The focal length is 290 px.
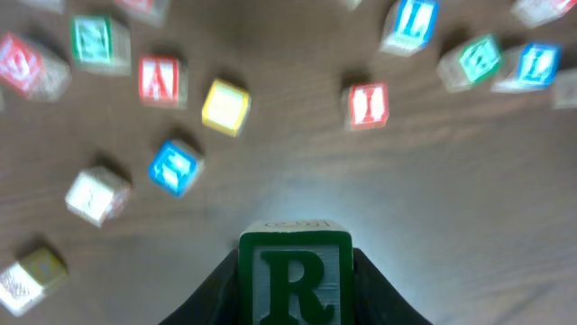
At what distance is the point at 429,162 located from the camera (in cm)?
27.9

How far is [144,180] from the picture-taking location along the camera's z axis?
263mm

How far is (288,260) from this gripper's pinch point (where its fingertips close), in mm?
22

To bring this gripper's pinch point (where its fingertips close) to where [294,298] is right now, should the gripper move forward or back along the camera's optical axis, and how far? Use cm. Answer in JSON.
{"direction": "back", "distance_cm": 2.1}

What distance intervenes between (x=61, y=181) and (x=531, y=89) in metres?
0.44

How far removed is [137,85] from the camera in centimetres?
25.3

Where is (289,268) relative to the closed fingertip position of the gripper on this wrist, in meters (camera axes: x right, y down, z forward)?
(0.001, -0.007, -0.020)

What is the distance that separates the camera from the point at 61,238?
26.4 cm

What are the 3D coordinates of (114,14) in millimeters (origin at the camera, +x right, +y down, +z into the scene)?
(-149, -125, 244)

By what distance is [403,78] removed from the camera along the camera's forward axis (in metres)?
0.27

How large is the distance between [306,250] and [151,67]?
8.15 inches

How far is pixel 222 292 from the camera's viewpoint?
7.0cm

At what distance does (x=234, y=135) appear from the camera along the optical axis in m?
0.26

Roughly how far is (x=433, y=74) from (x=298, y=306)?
0.26 m

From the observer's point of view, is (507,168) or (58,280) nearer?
(58,280)

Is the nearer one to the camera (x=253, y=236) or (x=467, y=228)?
(x=253, y=236)

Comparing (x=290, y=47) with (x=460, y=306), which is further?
(x=460, y=306)

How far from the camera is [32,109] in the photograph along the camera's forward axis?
0.25 metres

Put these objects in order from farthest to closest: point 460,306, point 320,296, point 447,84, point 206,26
1. point 460,306
2. point 447,84
3. point 206,26
4. point 320,296

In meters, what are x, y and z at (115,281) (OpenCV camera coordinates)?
(-0.164, 0.111, 0.273)

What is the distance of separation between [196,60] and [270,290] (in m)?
0.23

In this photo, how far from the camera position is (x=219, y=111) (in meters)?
0.23

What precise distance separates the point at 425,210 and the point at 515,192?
9.3 centimetres

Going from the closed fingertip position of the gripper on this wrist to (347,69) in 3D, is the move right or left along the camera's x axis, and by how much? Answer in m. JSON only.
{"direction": "right", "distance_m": 0.052}

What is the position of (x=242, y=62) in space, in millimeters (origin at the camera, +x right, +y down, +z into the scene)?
(-43, -88, 256)

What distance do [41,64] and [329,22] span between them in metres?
0.23

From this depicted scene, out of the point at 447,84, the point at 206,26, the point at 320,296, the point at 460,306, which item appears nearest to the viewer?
the point at 320,296
